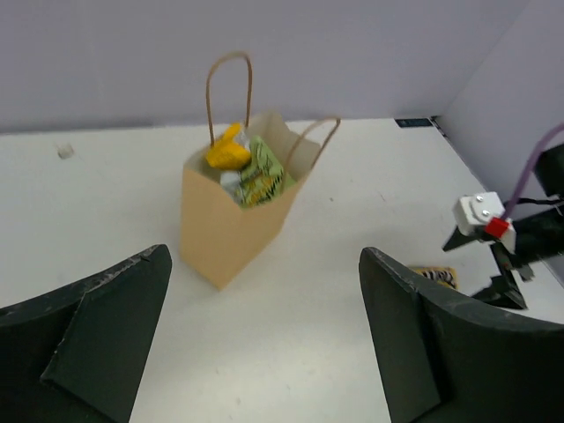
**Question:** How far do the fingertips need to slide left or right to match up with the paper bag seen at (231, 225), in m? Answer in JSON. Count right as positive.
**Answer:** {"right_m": -0.042}

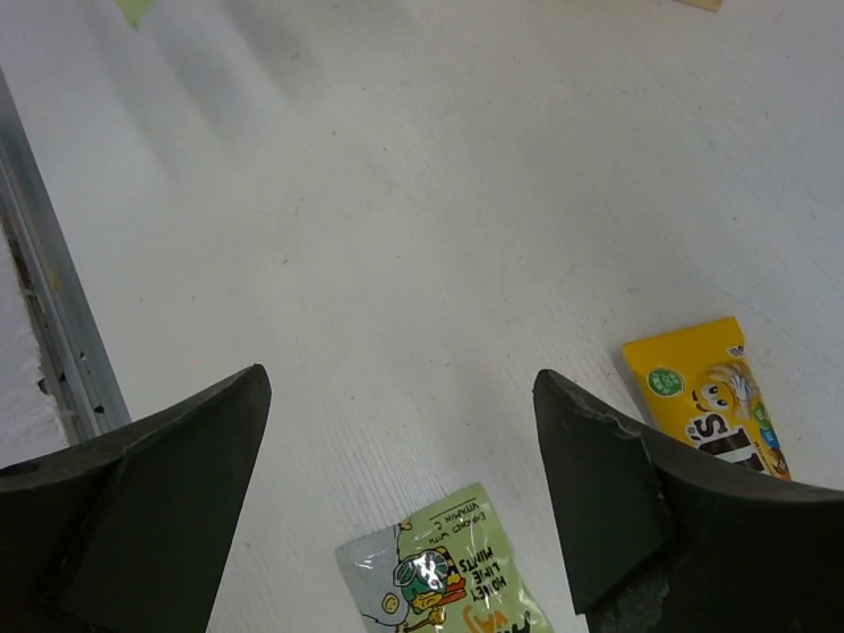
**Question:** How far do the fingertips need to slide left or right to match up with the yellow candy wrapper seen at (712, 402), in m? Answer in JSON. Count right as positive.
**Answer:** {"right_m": 0.141}

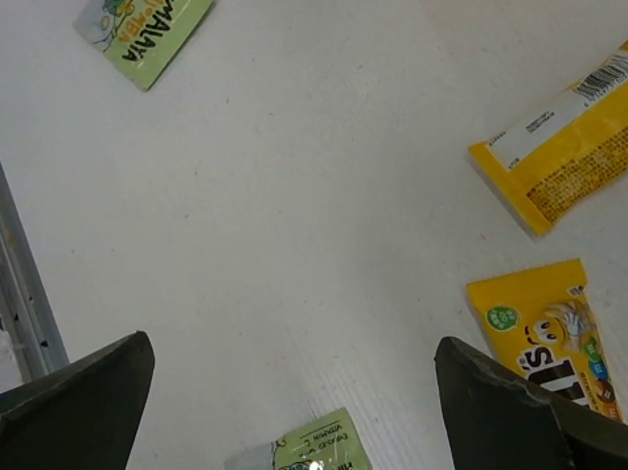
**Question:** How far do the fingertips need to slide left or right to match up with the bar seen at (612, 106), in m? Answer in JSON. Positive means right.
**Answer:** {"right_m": 0.164}

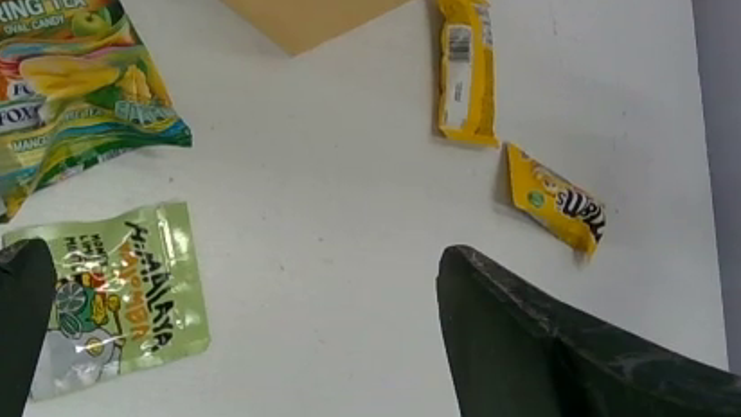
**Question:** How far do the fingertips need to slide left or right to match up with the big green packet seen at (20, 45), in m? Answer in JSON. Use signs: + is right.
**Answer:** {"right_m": -0.120}

